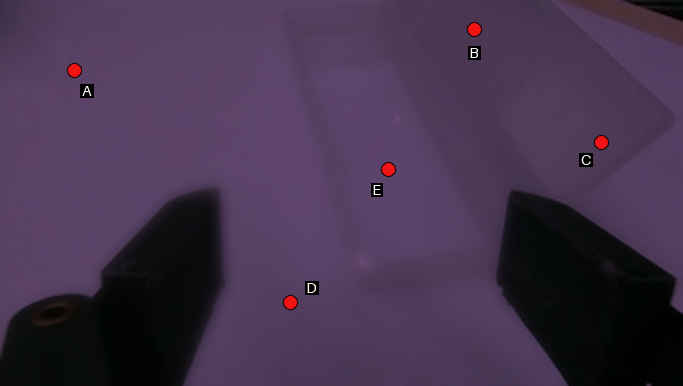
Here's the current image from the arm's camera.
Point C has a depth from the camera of eighteen centimetres.
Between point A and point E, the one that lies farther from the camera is point A.
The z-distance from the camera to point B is twenty-five centimetres.
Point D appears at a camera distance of nineteen centimetres.
